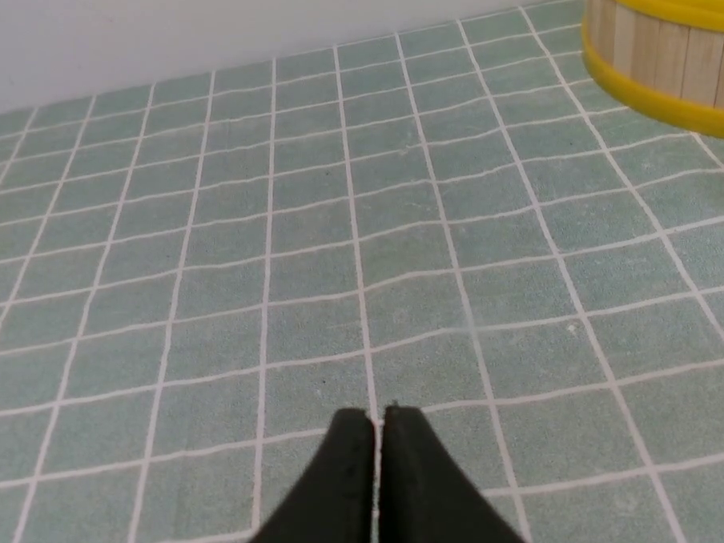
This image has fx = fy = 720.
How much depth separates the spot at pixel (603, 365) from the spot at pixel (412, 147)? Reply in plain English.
Close to 14.8 cm.

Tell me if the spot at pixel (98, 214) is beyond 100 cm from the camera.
nope

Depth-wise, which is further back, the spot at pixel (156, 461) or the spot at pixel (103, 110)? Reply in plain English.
Probably the spot at pixel (103, 110).

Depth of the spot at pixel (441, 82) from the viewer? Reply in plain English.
Around 49.5 cm.

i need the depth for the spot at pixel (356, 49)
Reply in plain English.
Approximately 55.8 cm.

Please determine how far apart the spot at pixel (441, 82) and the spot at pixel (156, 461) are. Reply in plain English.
About 32.0 cm, straight-line.

